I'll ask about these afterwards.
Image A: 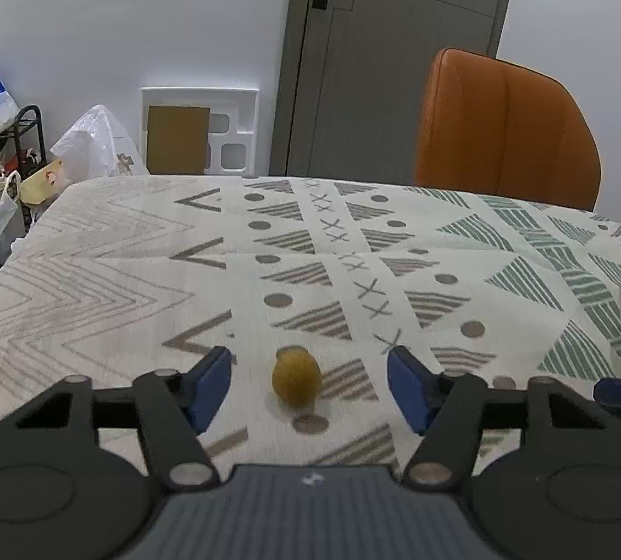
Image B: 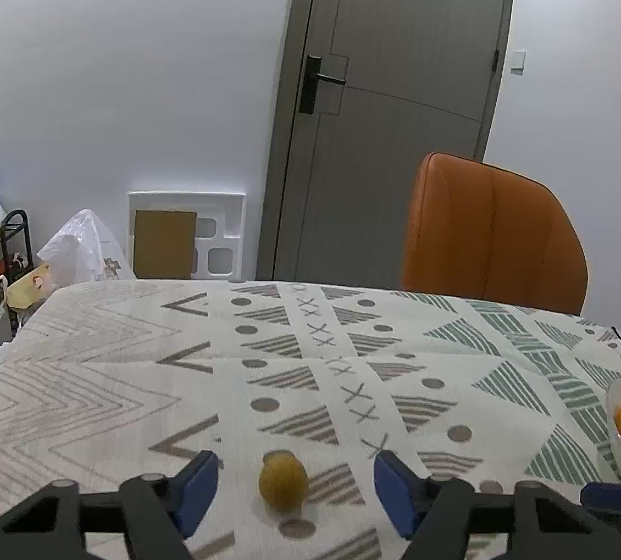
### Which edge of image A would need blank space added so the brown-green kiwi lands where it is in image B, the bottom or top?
top

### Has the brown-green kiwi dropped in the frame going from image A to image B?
yes

